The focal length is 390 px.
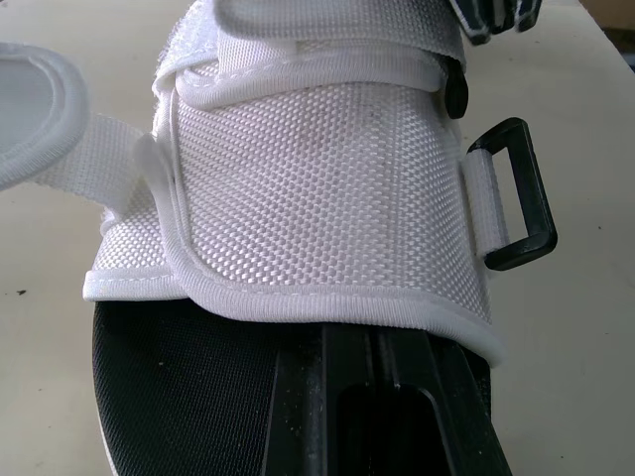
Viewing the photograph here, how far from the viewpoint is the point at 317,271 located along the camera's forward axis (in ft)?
0.23

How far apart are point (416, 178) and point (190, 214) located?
0.160 ft

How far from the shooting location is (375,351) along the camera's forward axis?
6.3 centimetres

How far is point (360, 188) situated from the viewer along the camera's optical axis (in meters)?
0.08

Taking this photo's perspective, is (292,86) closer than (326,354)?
No

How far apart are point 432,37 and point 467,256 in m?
0.05

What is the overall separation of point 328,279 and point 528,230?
61mm

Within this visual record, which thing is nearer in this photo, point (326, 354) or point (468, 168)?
point (326, 354)

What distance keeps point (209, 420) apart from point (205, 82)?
7.8cm

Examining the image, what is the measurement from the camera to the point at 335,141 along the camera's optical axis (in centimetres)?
8.1

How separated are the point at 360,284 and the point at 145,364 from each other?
2.27 inches

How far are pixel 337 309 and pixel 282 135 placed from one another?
4.1 centimetres

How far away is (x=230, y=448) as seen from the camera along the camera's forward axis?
0.264 feet

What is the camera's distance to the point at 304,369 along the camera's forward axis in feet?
0.20

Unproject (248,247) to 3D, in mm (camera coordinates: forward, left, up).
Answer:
(77, 14, -2)

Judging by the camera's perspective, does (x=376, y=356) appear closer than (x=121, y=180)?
Yes

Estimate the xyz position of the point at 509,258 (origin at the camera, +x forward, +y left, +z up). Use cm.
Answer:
(9.5, -4.7, -0.5)

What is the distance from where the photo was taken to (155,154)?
95 mm

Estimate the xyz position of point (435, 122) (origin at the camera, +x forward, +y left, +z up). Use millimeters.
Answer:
(93, -28, 28)

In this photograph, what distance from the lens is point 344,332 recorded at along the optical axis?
0.06 metres

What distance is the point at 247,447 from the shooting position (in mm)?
77
